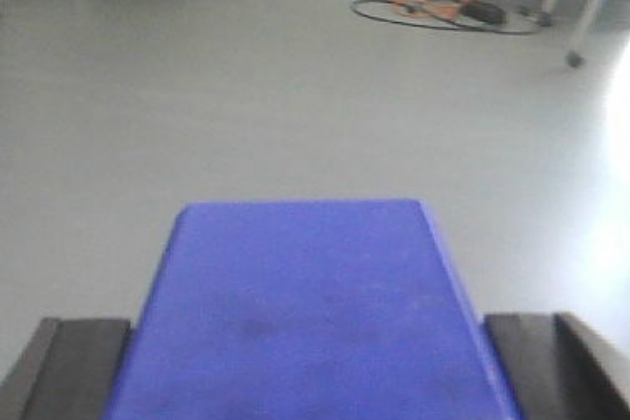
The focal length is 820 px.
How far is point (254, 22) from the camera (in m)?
3.117
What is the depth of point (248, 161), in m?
2.164
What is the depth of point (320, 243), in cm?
11.4
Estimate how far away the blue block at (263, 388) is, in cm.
8.8
